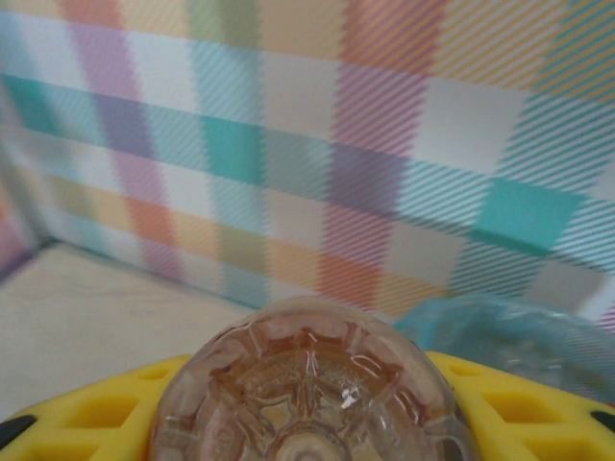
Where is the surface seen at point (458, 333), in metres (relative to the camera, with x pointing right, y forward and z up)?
(0.141, 0.340, -0.092)

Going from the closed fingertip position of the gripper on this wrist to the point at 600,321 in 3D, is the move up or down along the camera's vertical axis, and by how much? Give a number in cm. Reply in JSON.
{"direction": "down", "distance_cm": 7.2}

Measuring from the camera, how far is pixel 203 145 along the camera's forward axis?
501mm

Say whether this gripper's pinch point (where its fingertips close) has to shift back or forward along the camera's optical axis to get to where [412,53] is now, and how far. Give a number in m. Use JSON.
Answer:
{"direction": "forward", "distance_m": 0.252}

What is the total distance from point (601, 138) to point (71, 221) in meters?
0.828

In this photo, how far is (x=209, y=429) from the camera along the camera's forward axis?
0.216 feet

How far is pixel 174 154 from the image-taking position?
52.9cm

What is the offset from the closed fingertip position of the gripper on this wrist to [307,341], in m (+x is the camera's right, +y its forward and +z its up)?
(-0.001, -0.018, 0.013)

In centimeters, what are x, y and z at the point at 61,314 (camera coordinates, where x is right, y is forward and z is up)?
(-41.4, 64.0, -14.2)

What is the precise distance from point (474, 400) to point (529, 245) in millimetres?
418

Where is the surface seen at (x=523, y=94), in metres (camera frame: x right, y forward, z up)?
(0.197, 0.334, 0.123)

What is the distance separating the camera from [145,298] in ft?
2.214

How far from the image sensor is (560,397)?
0.223 feet

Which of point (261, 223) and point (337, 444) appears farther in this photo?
point (261, 223)

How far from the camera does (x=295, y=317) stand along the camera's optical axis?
7.7 cm

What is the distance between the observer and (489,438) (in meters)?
0.061

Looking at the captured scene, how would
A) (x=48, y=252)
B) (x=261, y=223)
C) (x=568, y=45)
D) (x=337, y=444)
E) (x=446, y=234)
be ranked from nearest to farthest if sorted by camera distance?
(x=337, y=444) → (x=568, y=45) → (x=446, y=234) → (x=261, y=223) → (x=48, y=252)

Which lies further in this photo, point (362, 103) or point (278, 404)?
point (362, 103)

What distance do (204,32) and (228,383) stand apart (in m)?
0.423

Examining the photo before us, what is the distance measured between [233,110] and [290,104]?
7.6cm

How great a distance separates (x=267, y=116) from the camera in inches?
17.34

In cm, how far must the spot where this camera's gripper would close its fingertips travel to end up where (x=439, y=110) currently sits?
34.1

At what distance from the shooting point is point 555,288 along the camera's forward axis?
17.46 inches

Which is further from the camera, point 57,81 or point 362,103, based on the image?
point 57,81

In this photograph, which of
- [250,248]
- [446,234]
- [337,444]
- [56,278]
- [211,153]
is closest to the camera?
[337,444]

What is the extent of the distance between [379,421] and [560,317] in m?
0.342

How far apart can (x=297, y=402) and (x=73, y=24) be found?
0.557 meters
